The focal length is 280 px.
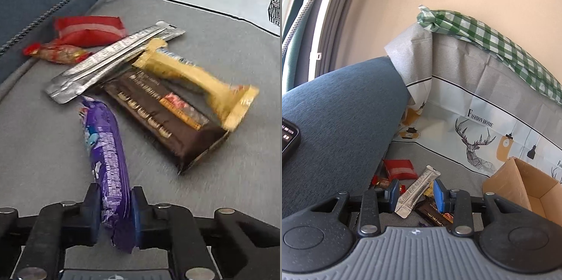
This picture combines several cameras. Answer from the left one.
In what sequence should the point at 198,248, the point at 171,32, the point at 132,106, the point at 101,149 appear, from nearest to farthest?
the point at 198,248, the point at 101,149, the point at 132,106, the point at 171,32

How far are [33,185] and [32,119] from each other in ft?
0.211

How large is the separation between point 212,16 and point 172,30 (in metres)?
0.073

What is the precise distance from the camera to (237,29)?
316 millimetres

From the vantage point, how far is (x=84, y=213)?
0.097 m

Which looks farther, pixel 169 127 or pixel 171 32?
pixel 171 32

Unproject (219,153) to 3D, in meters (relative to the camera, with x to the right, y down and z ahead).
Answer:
(0.060, 0.011, 0.211)

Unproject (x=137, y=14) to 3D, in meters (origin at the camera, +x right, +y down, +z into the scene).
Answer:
(-0.001, -0.153, 0.328)

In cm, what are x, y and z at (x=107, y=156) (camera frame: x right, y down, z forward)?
(-1.6, 0.8, 14.5)

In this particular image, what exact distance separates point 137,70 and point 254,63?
0.424 feet

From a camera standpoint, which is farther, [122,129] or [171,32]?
[171,32]

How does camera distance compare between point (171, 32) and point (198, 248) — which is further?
point (171, 32)

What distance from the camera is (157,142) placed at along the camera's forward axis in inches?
8.20

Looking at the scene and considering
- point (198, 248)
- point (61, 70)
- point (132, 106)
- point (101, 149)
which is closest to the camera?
point (198, 248)

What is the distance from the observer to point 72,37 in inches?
10.89

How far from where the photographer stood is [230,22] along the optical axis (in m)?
0.324

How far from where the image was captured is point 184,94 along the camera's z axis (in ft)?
0.797

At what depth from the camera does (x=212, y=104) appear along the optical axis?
22.5 centimetres

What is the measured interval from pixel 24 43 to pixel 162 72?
145 mm

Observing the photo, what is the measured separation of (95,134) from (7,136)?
0.342 ft

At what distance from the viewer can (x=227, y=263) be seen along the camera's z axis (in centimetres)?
7.5

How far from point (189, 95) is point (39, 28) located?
0.175m

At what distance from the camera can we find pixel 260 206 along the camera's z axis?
18.5 cm
